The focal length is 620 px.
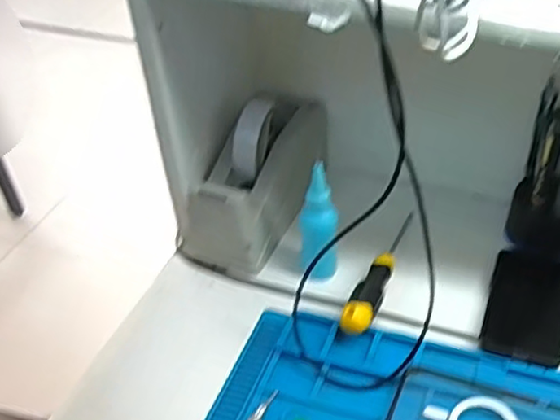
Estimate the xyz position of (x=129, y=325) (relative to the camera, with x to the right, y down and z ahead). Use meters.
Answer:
(-0.131, 0.105, 0.567)

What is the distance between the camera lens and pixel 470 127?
77.1cm

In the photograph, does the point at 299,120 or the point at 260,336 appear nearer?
the point at 260,336

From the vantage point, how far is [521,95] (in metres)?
0.751

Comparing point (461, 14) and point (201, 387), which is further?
point (201, 387)

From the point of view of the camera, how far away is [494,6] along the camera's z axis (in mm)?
420

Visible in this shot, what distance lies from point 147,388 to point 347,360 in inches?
6.67

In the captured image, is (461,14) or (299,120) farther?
(299,120)

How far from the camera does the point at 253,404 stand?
0.501 metres

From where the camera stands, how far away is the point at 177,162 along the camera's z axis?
600 mm

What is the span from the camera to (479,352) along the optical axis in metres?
0.526

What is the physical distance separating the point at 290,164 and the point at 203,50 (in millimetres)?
134

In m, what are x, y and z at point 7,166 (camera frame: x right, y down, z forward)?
(-0.706, -0.097, 1.801)

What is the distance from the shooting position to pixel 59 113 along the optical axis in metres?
1.927

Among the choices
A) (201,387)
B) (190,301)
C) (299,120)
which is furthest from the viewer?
(299,120)

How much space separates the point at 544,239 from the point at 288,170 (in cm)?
27.6

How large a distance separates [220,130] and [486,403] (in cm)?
37.9

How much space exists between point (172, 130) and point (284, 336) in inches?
8.15

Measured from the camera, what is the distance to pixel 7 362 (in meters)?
1.874

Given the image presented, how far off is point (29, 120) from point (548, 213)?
156.4 centimetres

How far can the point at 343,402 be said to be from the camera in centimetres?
49.6

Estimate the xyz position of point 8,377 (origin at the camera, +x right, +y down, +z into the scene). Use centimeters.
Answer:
(-78.0, 49.6, 187.3)

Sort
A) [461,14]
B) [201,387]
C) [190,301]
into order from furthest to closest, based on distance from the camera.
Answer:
[190,301] > [201,387] > [461,14]
